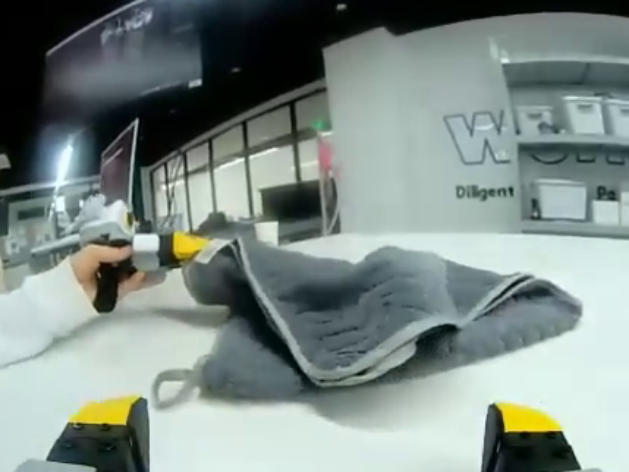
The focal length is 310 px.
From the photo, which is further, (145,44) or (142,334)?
(145,44)

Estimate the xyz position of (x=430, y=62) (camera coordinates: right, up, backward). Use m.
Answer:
(1.069, 1.636, -2.420)

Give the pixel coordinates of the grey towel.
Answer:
(379,317)

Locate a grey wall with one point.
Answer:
(437,119)

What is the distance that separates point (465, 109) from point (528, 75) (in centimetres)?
71.6

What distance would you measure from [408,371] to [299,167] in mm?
4019

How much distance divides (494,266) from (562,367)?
35.3cm

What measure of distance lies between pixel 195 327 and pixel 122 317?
14.9 centimetres

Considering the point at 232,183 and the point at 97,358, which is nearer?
the point at 97,358

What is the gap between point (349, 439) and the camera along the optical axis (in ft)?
0.451

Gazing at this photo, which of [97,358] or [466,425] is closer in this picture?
[466,425]

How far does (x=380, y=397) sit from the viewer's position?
17.3cm

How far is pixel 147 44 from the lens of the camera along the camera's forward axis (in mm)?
593

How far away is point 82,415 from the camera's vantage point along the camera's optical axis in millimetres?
71

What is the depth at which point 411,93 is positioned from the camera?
2.575m

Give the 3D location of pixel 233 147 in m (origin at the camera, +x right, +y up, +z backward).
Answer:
(-1.283, 1.449, -4.758)

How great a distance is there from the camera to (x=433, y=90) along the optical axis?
2461 millimetres

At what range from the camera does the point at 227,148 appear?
4839mm

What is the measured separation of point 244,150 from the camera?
463.8 centimetres
